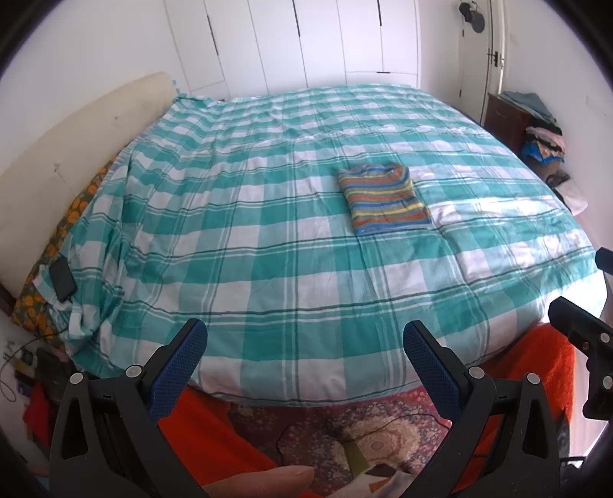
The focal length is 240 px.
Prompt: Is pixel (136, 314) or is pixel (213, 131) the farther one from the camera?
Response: pixel (213, 131)

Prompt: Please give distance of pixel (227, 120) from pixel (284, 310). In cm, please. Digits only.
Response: 125.6

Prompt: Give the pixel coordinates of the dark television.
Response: Not in frame.

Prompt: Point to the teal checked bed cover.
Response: (268, 230)

